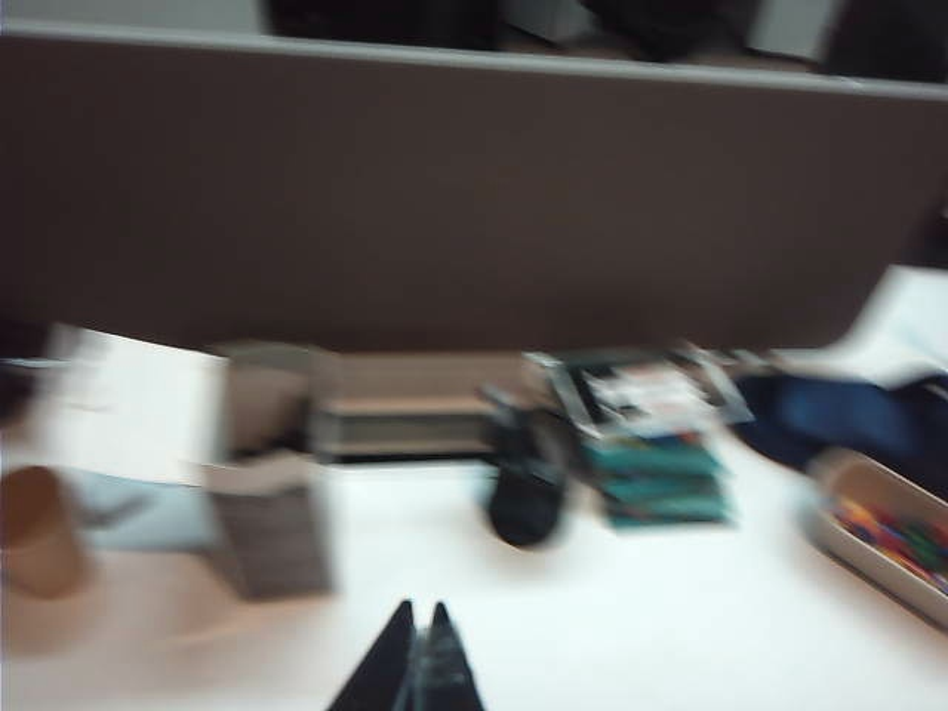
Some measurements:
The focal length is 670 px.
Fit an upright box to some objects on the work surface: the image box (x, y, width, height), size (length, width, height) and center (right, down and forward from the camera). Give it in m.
1. green packet: [600, 473, 121, 29], [0.123, 0.020, 0.027], [0.184, 0.136, 0.670] m

